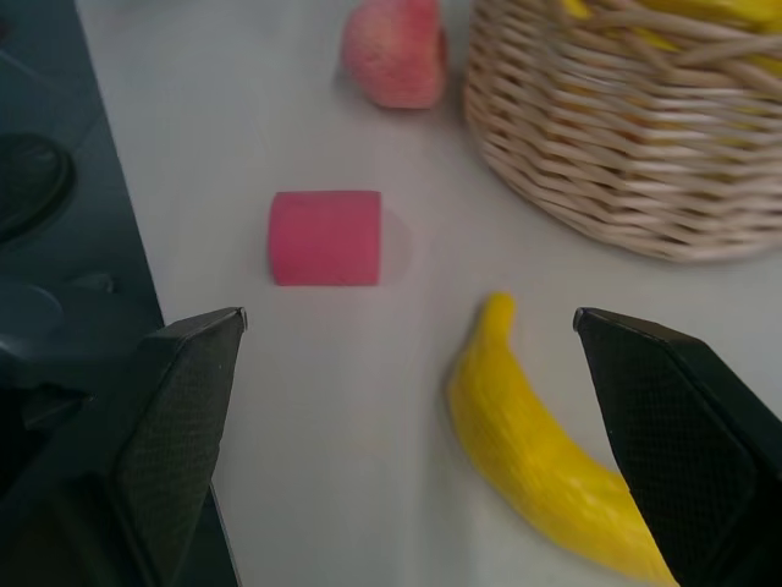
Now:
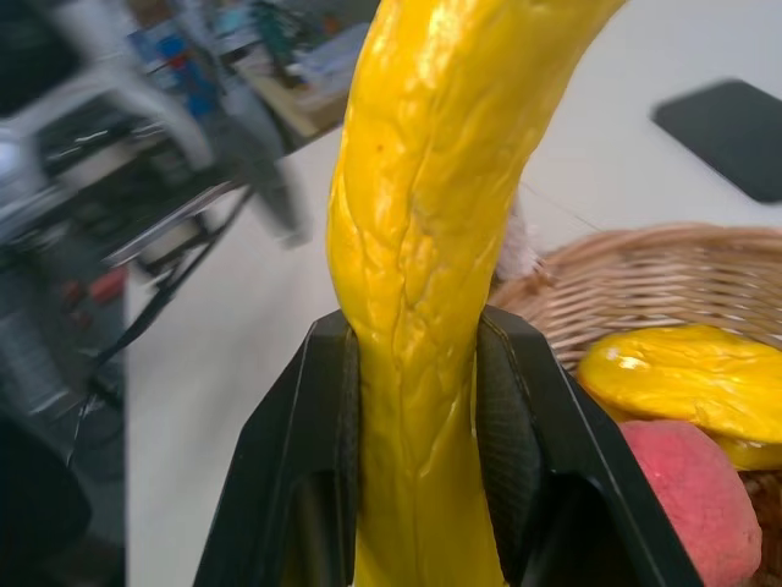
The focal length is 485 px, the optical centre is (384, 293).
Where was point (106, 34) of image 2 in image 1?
out of view
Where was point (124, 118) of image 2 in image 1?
out of view
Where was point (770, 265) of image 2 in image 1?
out of view
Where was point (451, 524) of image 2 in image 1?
out of view
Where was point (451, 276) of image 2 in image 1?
out of view
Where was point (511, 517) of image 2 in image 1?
on the gripper
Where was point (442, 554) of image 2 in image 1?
out of view
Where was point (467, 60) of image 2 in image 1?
out of view
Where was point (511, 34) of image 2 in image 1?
out of view
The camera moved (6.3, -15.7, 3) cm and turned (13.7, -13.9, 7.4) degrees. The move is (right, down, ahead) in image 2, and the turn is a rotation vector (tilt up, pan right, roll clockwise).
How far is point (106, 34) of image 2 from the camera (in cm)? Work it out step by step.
Same point in image 1: out of view, so can't triangulate
Depth ≈ 13.7 cm
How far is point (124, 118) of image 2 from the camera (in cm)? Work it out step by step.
Same point in image 1: out of view, so can't triangulate
Depth ≈ 14.6 cm
